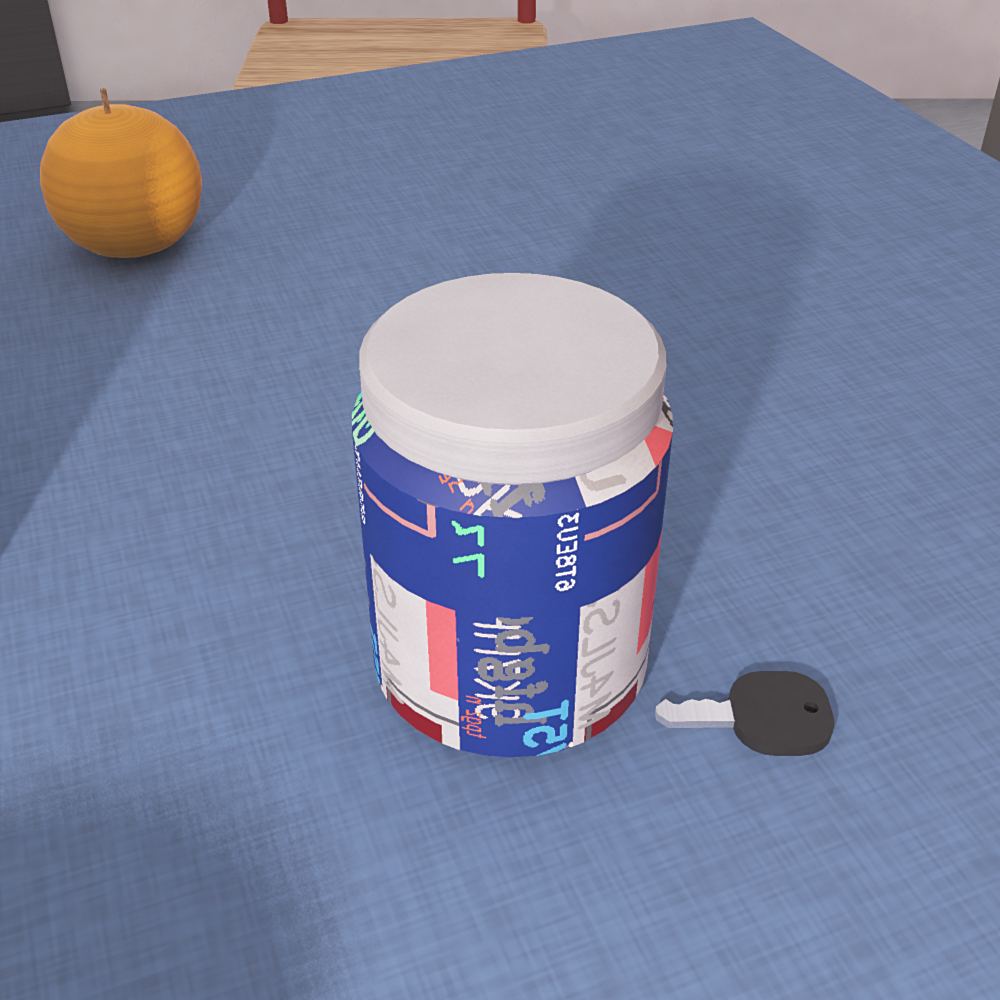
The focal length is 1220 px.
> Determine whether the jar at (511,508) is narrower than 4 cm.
no
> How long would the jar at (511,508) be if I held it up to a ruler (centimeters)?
approx. 12.4 cm
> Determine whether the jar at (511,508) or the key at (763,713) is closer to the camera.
the jar
